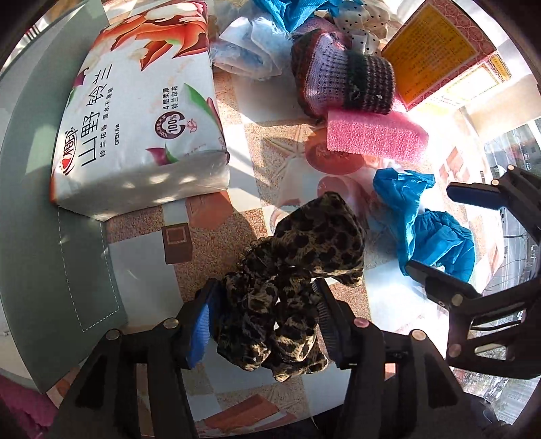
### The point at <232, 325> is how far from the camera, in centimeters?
9.2 cm

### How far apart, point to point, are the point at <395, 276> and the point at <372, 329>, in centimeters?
8.0 cm

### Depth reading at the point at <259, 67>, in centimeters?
11.9 cm

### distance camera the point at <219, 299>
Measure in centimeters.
9.8 cm

